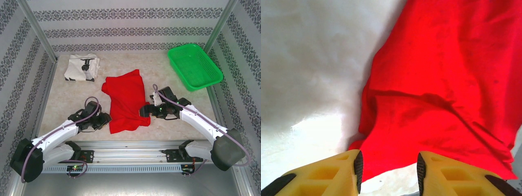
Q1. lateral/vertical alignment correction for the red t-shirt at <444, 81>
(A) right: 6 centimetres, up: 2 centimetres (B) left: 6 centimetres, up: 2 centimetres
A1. (A) right: 6 centimetres, up: 2 centimetres

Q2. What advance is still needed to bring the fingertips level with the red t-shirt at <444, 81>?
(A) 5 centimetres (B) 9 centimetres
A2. (B) 9 centimetres

